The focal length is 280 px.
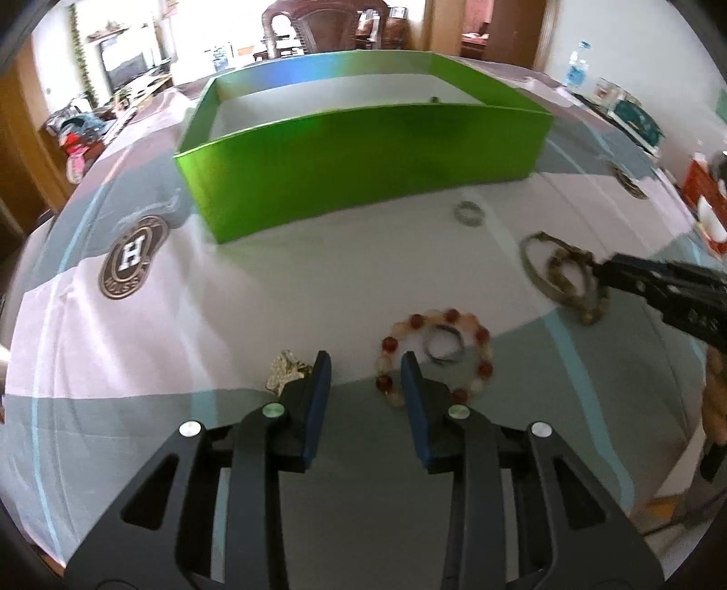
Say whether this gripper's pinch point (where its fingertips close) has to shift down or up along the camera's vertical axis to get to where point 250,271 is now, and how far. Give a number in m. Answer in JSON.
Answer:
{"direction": "up", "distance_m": 0.044}

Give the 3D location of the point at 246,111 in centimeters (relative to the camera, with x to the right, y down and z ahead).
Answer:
(-13.6, -20.3, 25.5)

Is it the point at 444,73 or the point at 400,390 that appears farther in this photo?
the point at 444,73

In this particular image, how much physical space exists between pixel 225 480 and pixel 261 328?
0.082m

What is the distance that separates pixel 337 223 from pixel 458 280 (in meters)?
0.085

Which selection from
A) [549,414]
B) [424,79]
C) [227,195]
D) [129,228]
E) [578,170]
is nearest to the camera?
[549,414]

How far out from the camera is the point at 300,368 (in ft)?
0.410

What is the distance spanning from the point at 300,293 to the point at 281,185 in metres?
0.064

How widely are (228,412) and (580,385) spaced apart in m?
0.194

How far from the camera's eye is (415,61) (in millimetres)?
266

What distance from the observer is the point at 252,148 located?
12.4 cm

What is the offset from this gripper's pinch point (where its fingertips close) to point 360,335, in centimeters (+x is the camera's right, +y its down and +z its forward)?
(-0.2, -1.1, 0.9)

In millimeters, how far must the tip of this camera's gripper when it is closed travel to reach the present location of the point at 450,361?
43

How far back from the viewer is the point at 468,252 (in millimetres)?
170

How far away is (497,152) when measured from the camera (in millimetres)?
183

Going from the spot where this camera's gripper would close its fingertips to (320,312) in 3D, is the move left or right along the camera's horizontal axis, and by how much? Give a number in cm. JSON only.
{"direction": "left", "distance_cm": 2.3}

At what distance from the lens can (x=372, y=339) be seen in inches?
5.45

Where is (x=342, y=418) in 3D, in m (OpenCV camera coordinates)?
(-0.010, 0.059, 0.117)

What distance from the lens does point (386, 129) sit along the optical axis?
0.142 m

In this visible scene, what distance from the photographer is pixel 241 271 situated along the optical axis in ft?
0.518

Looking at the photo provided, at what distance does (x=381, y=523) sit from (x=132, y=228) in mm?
280

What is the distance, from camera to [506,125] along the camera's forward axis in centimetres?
16.1

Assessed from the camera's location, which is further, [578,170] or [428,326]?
[578,170]

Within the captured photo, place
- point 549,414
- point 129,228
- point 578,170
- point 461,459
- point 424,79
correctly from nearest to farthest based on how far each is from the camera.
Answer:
point 461,459, point 549,414, point 129,228, point 578,170, point 424,79

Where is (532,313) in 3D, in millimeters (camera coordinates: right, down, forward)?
(102, 16, 147)

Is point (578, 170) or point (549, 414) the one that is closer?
point (549, 414)

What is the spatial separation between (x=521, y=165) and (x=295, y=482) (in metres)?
0.278
